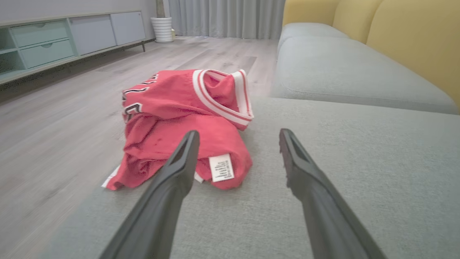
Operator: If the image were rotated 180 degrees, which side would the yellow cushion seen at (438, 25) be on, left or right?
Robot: Left.
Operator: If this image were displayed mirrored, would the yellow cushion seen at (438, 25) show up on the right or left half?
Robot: Left.
